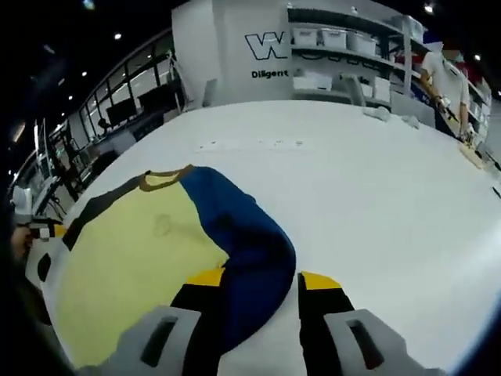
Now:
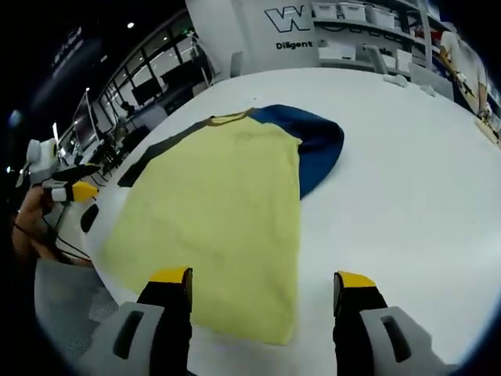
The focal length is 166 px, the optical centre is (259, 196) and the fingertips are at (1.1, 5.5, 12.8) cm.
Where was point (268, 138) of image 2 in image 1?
[185, 238]
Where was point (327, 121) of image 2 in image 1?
[265, 226]
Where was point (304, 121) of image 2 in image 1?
[235, 218]
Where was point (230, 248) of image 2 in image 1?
out of view
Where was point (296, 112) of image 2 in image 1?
[229, 194]
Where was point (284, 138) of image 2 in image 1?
[204, 245]
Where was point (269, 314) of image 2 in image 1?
out of view
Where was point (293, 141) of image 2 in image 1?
[215, 256]
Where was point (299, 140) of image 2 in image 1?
[224, 255]
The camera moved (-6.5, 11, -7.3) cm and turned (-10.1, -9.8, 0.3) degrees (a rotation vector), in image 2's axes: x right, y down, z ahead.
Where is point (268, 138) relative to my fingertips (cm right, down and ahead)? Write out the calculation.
Match in image 1: (185, 238)
Lens distortion: small
With the camera's turn undone = (185, 238) rotated by (10.1, 9.8, -0.3) degrees = (219, 207)
Parallax in y = 207 - 138 = 69 px
Pixels from centre = 207 - 196 = 11 px
Depth = (focal length * move down - pixels from centre * move ahead) / parallax = (166 * 11 - 11 * (-7.3)) / 69 = (1826 - (-80.3)) / 69 = 1906.3 / 69 = 27.6 cm
Right of the camera ≈ 1.5 cm
Down from the camera ≈ -10.2 cm
From the fingertips = (right, down, depth) - fingertips = (1.5, -10.2, 27.6) - (1.1, 5.5, 12.8) = (0.4, -15.7, 14.8) cm
Would closing now pinch that exact spot? no
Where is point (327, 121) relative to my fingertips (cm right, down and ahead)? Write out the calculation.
Match in image 1: (265, 226)
Lens distortion: too large to triangulate
Estimated depth ≈ 20.4 cm
Right of the camera ≈ 9.6 cm
Down from the camera ≈ -10.6 cm
From the fingertips = (right, down, depth) - fingertips = (9.6, -10.6, 20.4) - (1.1, 5.5, 12.8) = (8.5, -16.1, 7.6) cm
Would closing now pinch that exact spot? no
